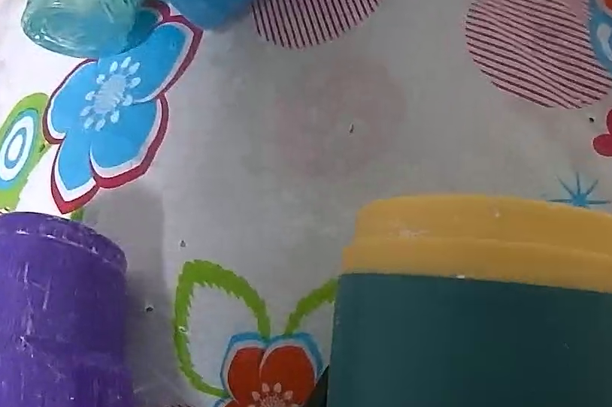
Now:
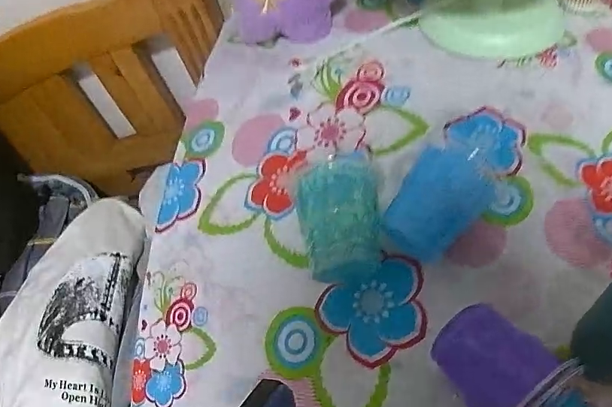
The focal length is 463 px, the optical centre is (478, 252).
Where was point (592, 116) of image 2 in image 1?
out of view
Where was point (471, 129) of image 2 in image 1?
out of view
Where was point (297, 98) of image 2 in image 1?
out of view
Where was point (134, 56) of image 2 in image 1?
out of view
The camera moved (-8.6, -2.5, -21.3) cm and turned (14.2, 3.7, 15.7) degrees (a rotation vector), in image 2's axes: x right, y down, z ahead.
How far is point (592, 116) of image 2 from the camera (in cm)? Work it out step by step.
Match in image 1: out of view, so can't triangulate
Depth by eye ≈ 43.9 cm
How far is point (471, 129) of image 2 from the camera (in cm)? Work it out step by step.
Match in image 1: out of view, so can't triangulate
Depth by eye ≈ 42.3 cm
